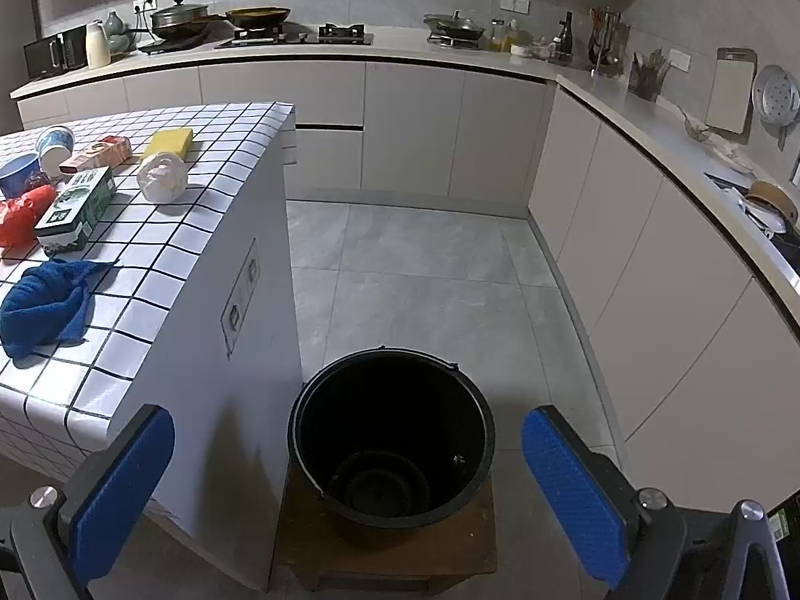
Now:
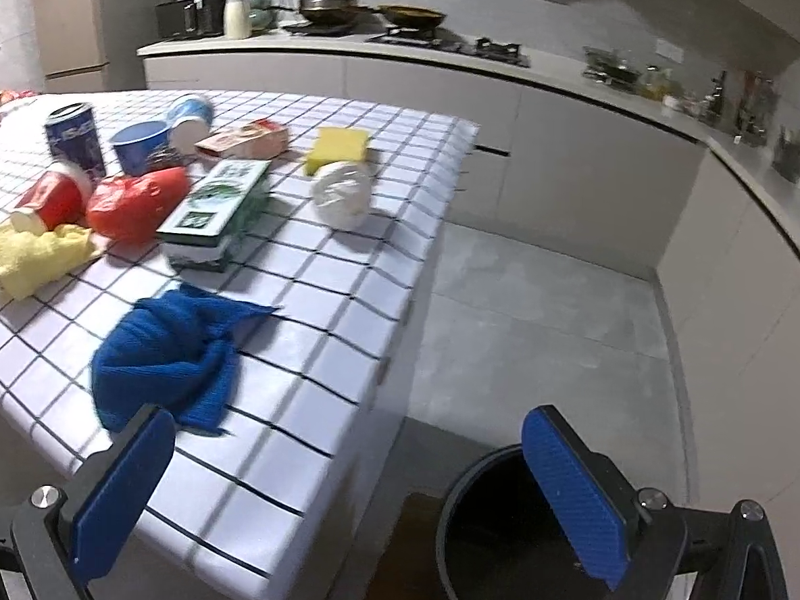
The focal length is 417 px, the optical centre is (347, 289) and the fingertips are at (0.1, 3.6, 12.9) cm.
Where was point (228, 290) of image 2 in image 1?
[86, 258]
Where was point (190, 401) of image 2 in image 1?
[62, 326]
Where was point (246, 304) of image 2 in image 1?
[96, 263]
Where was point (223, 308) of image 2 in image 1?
[80, 267]
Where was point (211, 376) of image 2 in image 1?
[75, 309]
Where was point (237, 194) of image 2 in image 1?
[86, 192]
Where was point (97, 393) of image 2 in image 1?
[3, 335]
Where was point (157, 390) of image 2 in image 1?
[40, 321]
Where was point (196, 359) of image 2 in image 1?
[64, 300]
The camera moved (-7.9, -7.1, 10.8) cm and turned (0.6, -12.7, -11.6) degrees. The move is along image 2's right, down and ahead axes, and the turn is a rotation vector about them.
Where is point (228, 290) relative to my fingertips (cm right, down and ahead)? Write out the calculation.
Same point in image 1: (86, 258)
Lens distortion: too large to triangulate
Depth ≈ 30.1 cm
Right of the camera ≈ -8.8 cm
Down from the camera ≈ 0.1 cm
Offset = (right, down, depth) − fingertips = (-8.8, 0.1, 30.1) − (0.1, 3.6, 12.9) = (-8.9, -3.5, 17.2) cm
If I closed now, would that point be between the fingertips? no
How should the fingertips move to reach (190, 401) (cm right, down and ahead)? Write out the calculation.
Same point in image 1: (62, 326)
Lens distortion: too large to triangulate
Depth ≈ 21.9 cm
Right of the camera ≈ -8.9 cm
Down from the camera ≈ 6.3 cm
Offset = (right, down, depth) − fingertips = (-8.9, 6.3, 21.9) − (0.1, 3.6, 12.9) = (-9.0, 2.7, 9.0) cm
If I closed now, would that point be between the fingertips? no
